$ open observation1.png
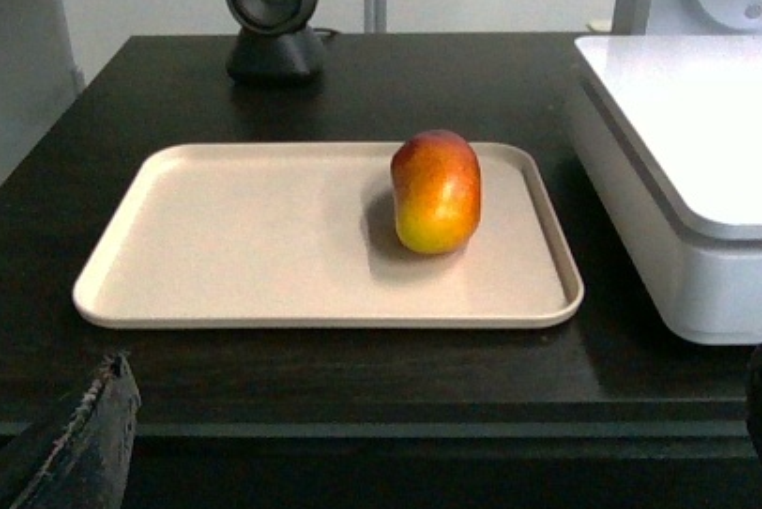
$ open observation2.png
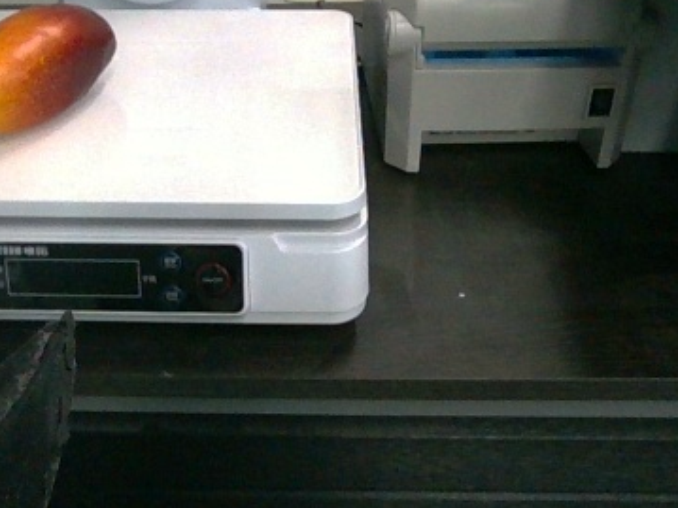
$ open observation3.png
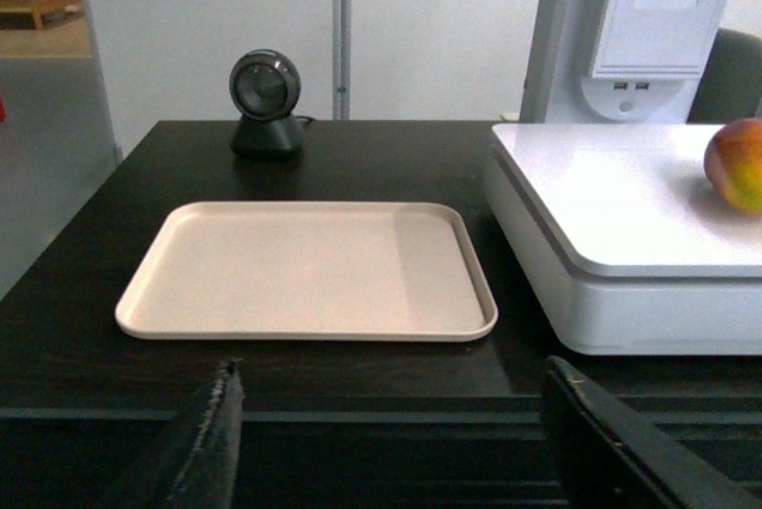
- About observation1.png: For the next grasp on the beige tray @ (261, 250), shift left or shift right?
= left
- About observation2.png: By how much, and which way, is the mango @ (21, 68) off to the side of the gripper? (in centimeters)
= 16.4 left
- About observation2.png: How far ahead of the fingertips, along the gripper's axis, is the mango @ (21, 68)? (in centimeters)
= 30.1
